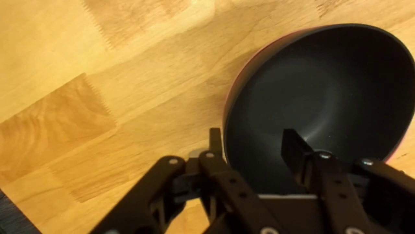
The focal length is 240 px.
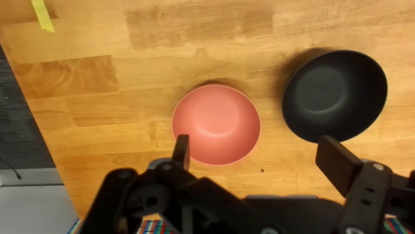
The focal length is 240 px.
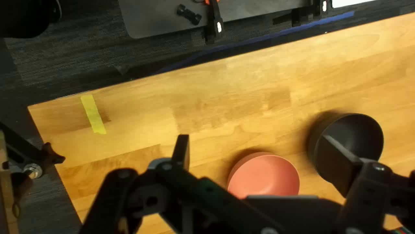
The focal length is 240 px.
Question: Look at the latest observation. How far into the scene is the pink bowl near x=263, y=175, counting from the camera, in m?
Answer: 0.598 metres from the camera.

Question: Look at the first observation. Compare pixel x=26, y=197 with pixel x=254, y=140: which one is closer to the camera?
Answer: Pixel x=254, y=140 sits closer.

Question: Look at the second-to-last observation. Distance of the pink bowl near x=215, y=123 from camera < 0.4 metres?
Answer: No

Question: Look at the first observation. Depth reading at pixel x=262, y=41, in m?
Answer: Looks like 0.271 metres.

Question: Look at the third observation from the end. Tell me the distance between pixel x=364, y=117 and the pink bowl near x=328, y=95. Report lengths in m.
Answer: roughly 0.042 metres

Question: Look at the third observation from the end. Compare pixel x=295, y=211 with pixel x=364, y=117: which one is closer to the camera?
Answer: Closer: pixel x=295, y=211

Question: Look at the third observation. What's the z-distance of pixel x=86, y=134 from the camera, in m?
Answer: It's roughly 0.516 metres from the lens.

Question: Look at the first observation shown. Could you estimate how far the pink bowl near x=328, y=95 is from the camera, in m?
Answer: Roughly 0.271 metres from the viewpoint.

